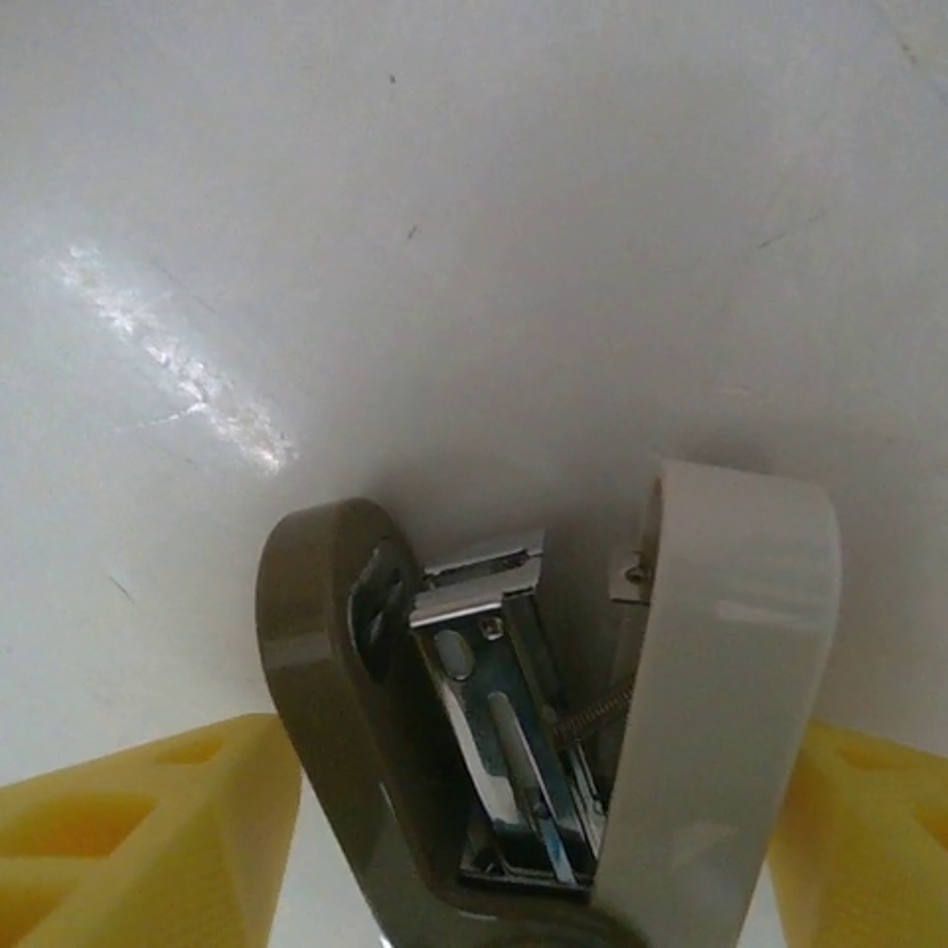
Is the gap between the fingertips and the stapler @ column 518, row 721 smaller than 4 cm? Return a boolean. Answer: True
